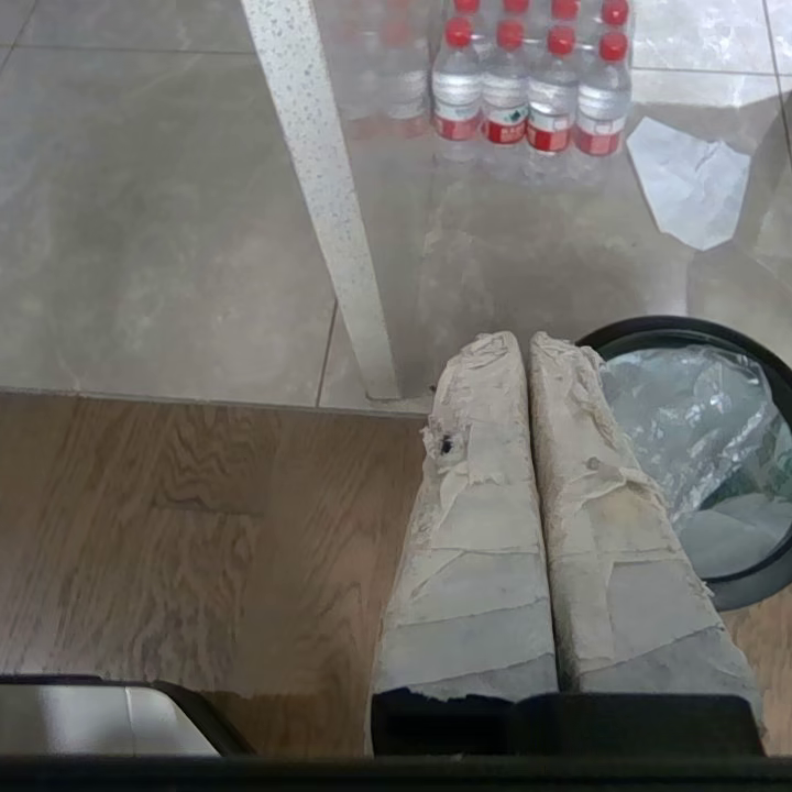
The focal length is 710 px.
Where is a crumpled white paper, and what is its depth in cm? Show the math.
Pixel: (689, 182)
Edge pixels: (634, 171), (741, 205)
Span in the image = sqrt((741 - 634)^2 + (205 - 171)^2) = 112 px
True span: about 15.8 cm
Distance = focal length * true span / span in the image = 710 * 15.8 / 112 = 100.2 cm
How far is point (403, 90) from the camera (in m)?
0.702
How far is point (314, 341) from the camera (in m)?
0.894
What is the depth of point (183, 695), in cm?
50.6
